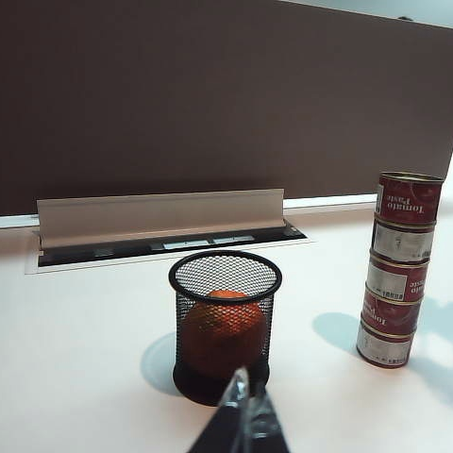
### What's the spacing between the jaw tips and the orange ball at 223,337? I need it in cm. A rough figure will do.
About 24 centimetres.

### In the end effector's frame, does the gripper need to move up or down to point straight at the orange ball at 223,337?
Down.

